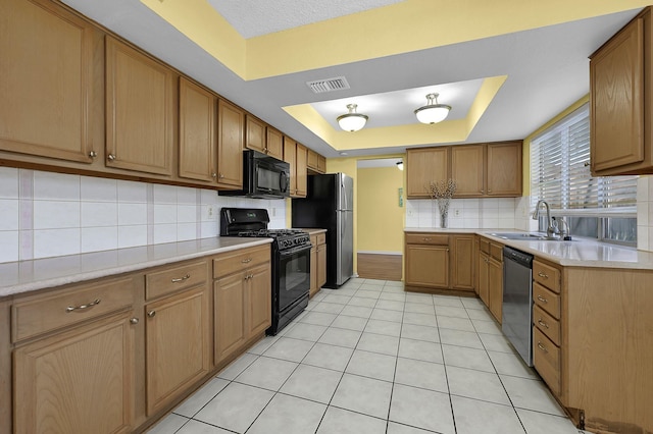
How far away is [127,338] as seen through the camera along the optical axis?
129 cm

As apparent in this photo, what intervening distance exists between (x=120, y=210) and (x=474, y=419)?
2.52 m

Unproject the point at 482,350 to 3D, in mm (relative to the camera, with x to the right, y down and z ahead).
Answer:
(1297, 1118, 2275)

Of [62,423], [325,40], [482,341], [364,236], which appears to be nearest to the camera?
[62,423]

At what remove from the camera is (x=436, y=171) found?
4.17m

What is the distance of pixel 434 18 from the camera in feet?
5.48

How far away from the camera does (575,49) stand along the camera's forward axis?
5.50 ft

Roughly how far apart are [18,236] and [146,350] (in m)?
0.86

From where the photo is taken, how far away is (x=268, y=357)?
2.18m

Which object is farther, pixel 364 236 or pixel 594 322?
pixel 364 236

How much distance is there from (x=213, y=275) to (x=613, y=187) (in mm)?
3107

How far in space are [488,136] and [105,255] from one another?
13.6 ft

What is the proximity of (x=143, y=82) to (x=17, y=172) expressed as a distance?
2.67ft

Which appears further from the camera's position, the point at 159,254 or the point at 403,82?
the point at 403,82

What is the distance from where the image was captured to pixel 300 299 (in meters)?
3.04

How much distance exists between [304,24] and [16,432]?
2508 millimetres

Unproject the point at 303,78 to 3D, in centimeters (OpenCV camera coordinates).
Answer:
(-18, -106, 208)

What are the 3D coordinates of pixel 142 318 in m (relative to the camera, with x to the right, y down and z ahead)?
(-0.92, 0.51, 1.37)

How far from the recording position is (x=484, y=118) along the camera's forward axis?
291 centimetres

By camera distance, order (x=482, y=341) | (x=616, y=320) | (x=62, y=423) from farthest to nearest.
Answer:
(x=482, y=341)
(x=616, y=320)
(x=62, y=423)

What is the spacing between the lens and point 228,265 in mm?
1983

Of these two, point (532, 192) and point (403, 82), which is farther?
point (532, 192)

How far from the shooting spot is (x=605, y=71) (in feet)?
5.40
